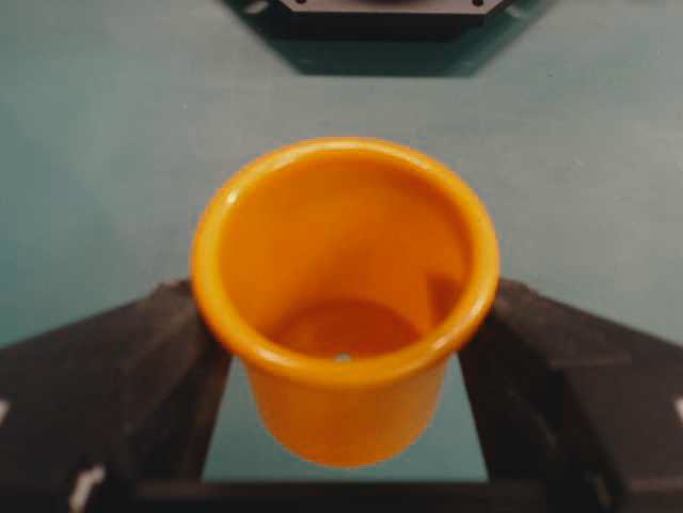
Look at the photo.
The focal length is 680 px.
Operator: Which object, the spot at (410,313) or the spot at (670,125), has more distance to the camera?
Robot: The spot at (670,125).
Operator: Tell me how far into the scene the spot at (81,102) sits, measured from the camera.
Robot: Approximately 28.3 cm.
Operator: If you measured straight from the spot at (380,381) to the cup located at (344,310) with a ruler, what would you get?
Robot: Approximately 6.1 cm.
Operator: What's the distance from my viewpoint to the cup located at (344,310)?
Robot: Approximately 16.7 cm.
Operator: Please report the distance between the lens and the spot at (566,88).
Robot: Approximately 28.5 cm.
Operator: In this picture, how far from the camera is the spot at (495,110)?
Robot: Approximately 27.9 cm.
